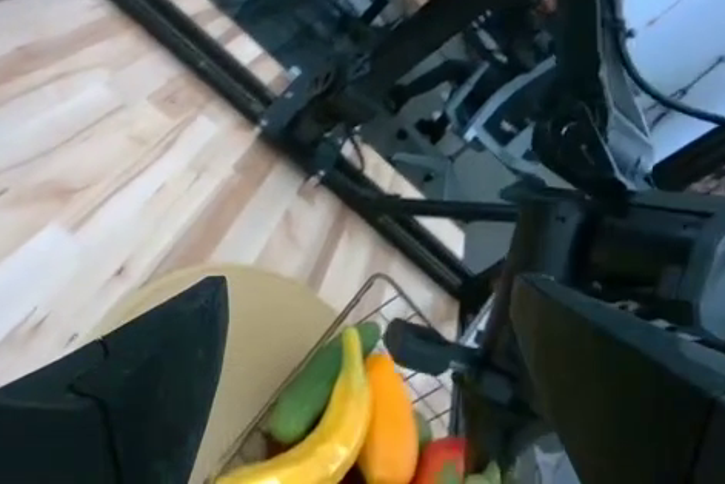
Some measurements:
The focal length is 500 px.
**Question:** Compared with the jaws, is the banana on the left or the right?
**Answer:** Left.

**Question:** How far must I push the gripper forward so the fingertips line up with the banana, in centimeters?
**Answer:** 16.5 cm.

